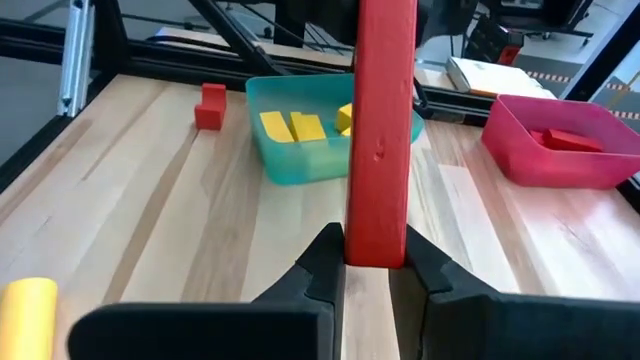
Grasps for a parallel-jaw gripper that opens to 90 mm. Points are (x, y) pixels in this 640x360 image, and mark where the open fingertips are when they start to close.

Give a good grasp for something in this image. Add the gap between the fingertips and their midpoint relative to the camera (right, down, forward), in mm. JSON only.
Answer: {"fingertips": [[217, 130], [227, 97]], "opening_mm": 76, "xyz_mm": [-131, -90, 425]}

